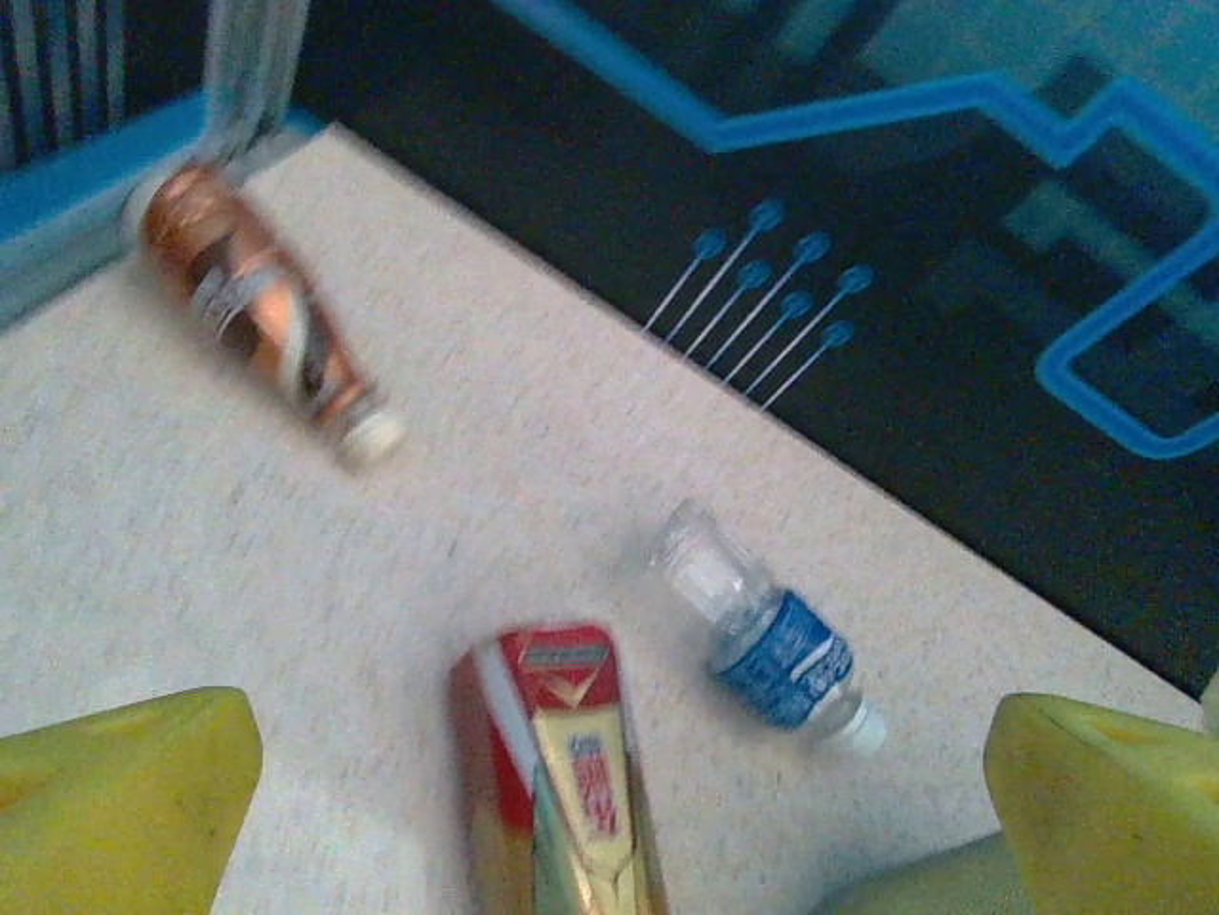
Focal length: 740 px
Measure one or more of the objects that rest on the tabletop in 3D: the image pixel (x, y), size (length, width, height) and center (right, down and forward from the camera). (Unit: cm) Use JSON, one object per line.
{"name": "brown plastic bottle", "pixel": [218, 254], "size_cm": [15.9, 4.4, 6.2], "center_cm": [-16.7, -6.1, 35.7]}
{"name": "clear plastic water bottle", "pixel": [770, 649], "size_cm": [15.8, 4.5, 6.1], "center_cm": [7.3, 10.4, 39.1]}

